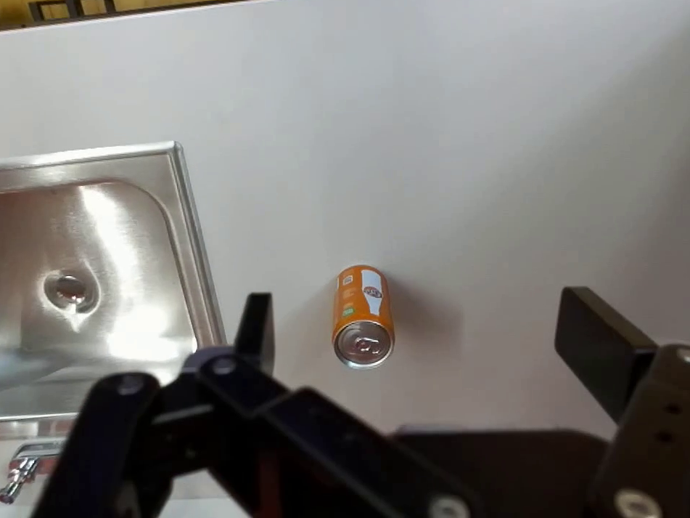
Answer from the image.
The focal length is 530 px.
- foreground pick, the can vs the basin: can
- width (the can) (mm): 53
